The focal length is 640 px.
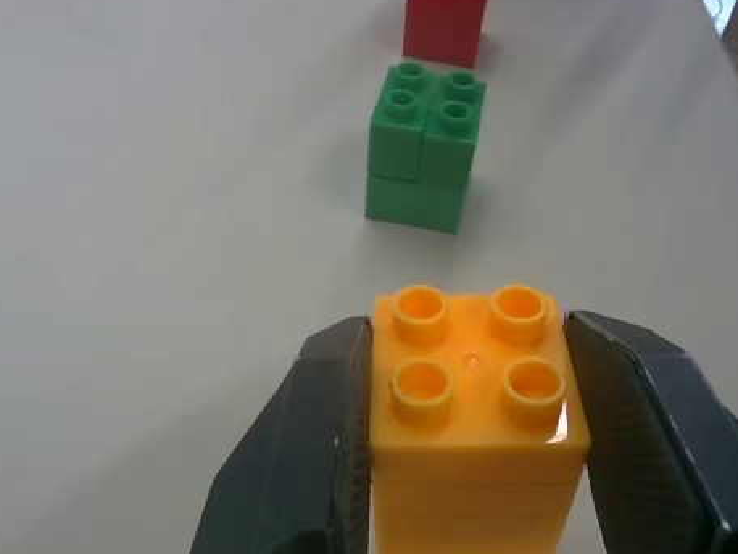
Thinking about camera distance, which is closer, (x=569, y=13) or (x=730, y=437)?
(x=730, y=437)

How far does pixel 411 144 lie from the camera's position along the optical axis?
0.18 meters

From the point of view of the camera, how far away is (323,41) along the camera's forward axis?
0.863 feet

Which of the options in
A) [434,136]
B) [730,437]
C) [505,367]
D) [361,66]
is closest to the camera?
[730,437]

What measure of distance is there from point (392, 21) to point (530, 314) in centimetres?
20.8

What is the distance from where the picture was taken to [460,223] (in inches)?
7.69

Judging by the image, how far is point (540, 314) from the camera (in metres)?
0.10

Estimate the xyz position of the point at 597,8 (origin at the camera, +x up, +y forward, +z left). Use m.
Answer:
(0.123, 0.286, -0.104)

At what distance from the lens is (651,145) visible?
0.23 metres

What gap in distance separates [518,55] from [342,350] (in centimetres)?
21.3

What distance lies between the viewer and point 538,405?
0.08 meters

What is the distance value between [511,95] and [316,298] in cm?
12.0

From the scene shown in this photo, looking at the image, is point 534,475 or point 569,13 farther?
point 569,13

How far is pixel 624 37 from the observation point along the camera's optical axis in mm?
272

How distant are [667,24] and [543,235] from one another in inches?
6.01

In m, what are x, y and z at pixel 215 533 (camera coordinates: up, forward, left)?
(-0.025, 0.061, 0.015)

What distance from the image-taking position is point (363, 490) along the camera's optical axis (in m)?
0.08

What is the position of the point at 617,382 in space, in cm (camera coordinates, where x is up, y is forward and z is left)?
(-1.3, 7.8, -3.1)

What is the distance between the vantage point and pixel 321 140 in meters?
0.23

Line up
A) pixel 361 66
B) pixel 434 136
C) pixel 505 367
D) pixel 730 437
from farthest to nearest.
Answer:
1. pixel 361 66
2. pixel 434 136
3. pixel 505 367
4. pixel 730 437

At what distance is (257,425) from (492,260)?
0.13 meters

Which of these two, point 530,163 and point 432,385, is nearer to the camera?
point 432,385
